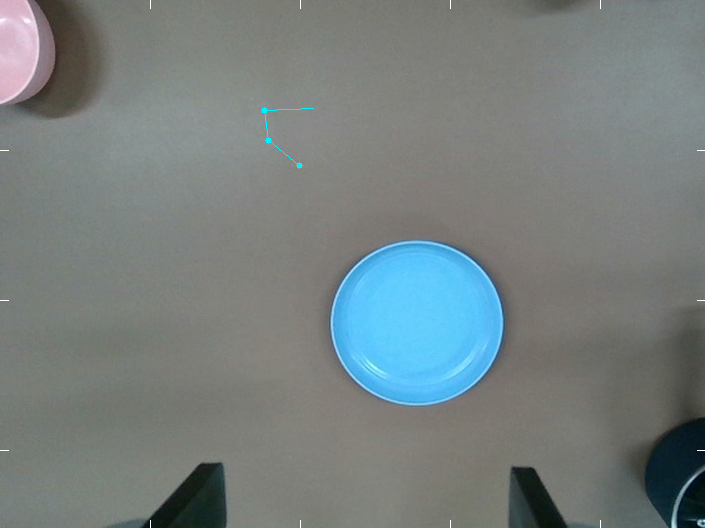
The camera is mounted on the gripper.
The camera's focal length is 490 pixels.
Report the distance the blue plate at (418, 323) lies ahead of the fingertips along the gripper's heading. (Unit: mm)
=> Around 409mm
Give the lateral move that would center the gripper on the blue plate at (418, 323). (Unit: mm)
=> Right 32mm
